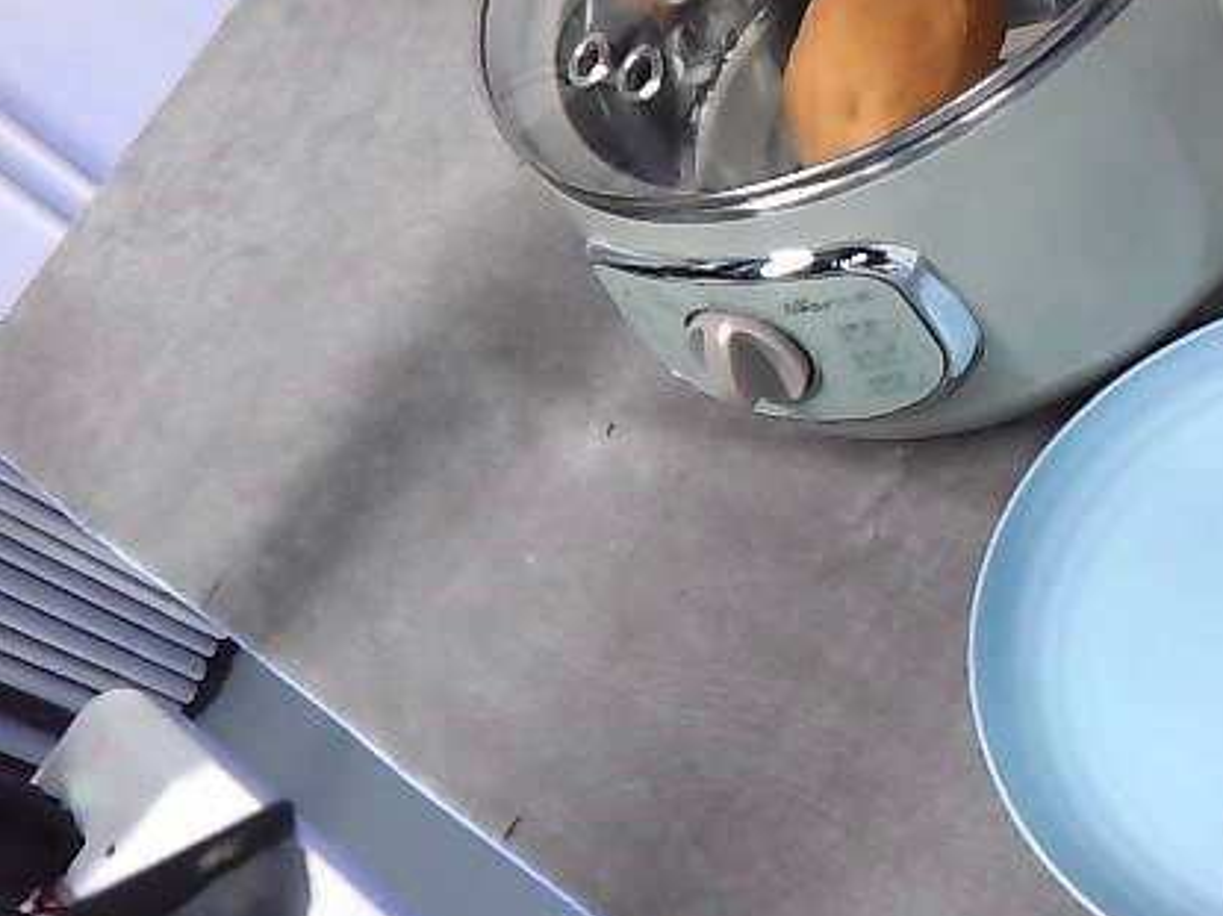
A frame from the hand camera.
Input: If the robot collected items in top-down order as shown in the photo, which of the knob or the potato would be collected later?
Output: the knob
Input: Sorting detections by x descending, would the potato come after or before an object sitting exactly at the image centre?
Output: before
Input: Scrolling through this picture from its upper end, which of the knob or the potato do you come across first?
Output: the potato
